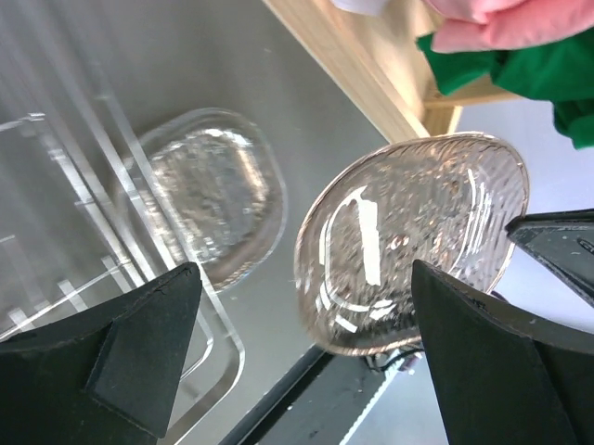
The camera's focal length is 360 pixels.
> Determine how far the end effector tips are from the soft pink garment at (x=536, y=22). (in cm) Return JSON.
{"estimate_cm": 23}
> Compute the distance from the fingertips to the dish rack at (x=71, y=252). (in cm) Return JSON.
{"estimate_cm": 20}
